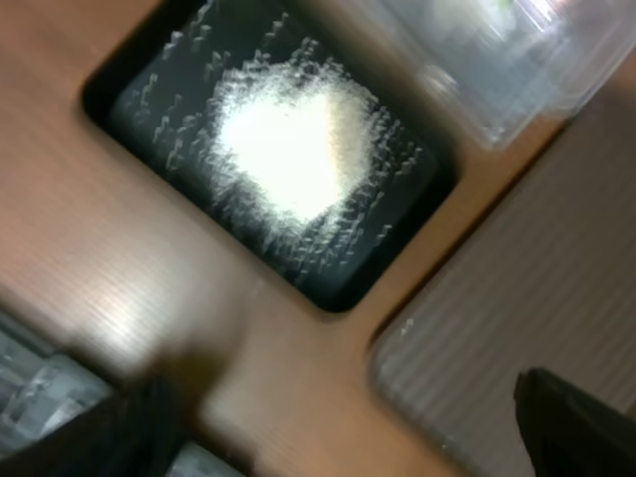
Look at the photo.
- What is the distance that the fingertips are from the black tray @ [149, 88], in inches? Round it.
= 14
